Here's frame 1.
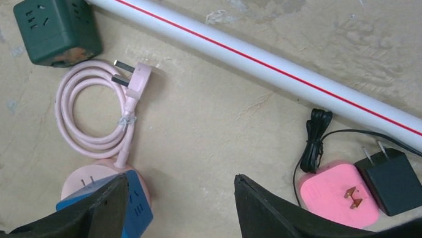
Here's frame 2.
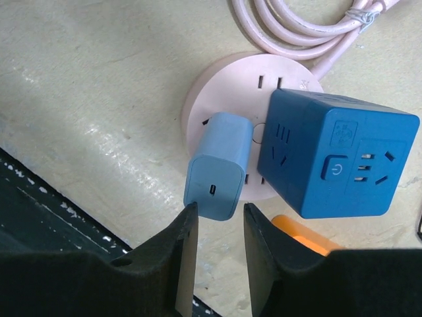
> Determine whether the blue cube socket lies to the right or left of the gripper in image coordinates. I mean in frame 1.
Left.
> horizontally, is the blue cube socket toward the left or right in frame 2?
Right.
